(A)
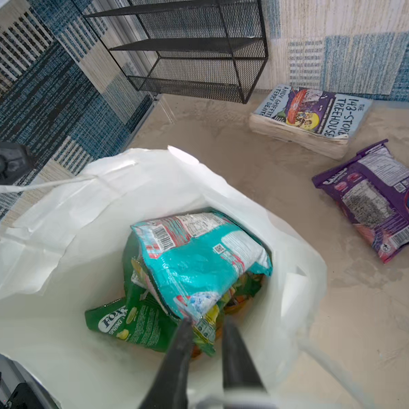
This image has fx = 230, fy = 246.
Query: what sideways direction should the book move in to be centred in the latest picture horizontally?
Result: left
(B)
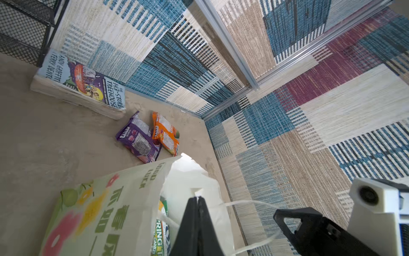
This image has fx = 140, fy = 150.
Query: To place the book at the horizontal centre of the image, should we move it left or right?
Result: right
